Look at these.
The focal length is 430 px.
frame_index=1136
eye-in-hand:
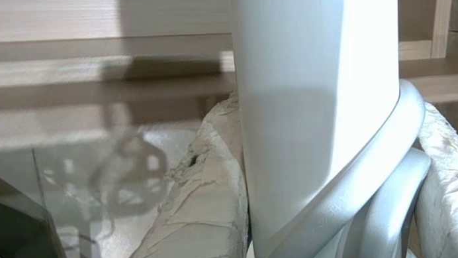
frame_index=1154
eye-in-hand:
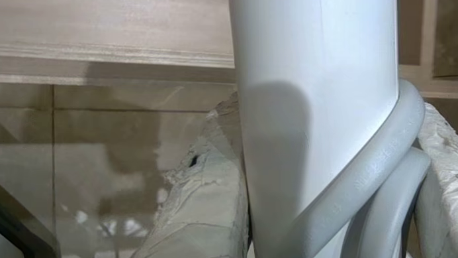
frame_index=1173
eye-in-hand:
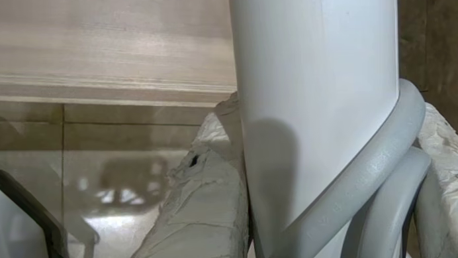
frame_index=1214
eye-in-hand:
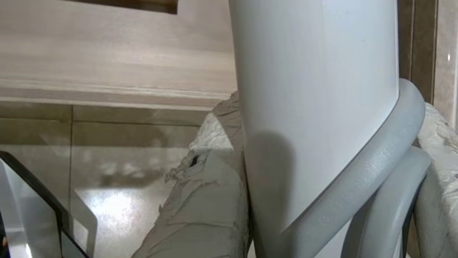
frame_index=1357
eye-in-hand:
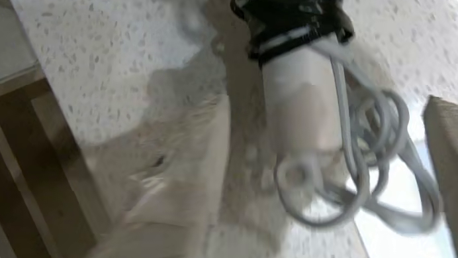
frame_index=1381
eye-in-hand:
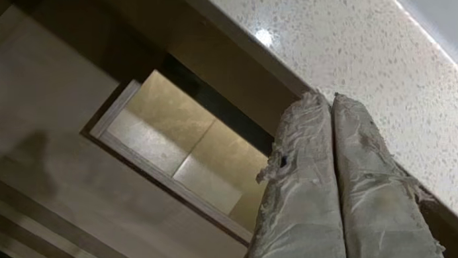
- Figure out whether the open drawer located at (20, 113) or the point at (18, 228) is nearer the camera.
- the point at (18, 228)
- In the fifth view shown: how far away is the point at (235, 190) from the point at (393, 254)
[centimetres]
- 10.0 centimetres
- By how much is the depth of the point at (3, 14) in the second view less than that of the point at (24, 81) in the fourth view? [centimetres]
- 27.6 centimetres
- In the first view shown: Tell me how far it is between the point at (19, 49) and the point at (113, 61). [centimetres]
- 8.7 centimetres
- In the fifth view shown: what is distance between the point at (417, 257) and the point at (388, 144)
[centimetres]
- 9.3 centimetres
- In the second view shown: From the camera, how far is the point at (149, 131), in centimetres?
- 74.7 centimetres
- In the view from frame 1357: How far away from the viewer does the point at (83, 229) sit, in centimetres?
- 79.2 centimetres
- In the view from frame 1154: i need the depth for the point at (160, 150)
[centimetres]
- 75.4 centimetres
